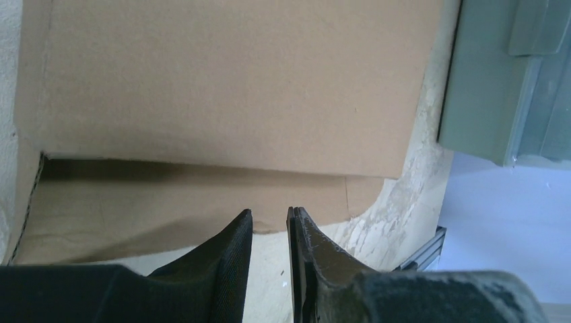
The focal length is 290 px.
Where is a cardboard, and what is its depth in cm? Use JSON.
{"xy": [252, 84], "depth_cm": 12.5}
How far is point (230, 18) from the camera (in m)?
0.11
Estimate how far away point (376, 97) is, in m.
0.19
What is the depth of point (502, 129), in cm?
43.9
